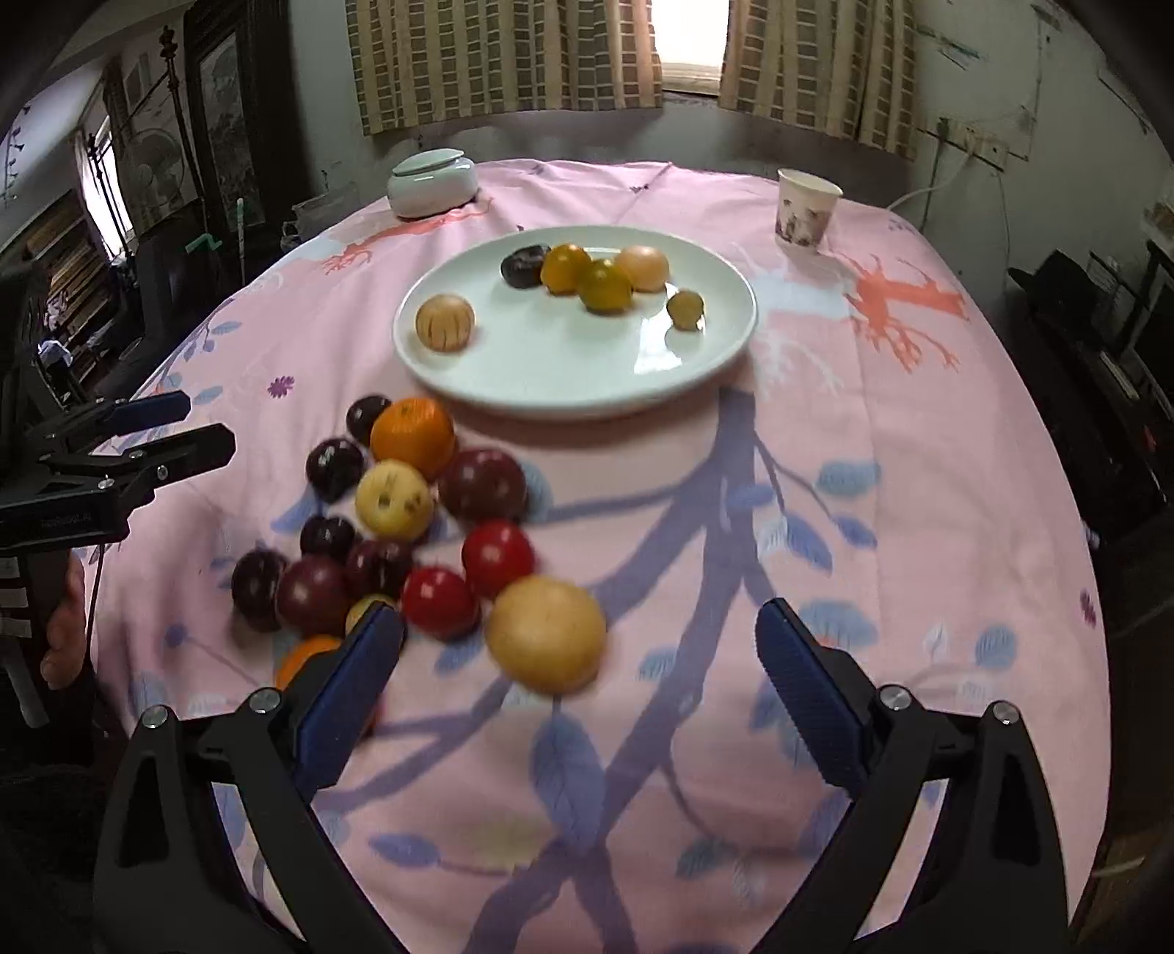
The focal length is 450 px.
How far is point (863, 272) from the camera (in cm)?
36.6
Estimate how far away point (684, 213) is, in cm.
47.6
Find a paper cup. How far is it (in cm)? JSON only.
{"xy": [808, 200], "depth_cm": 35.4}
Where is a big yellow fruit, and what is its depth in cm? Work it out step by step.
Location: (548, 627)
Edges: (488, 617), (603, 653)
Span in the image = √((603 − 488)² + (653 − 617)²) = 121 px
Physical span ≈ 4.4 cm
Depth = focal length × physical span / span in the image = 450 × 4.4 / 121 = 16.4 cm
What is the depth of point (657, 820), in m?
0.127
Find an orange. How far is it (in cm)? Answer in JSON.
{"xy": [413, 432], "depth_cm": 21.7}
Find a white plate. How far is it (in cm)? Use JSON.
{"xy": [540, 356], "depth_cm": 29.3}
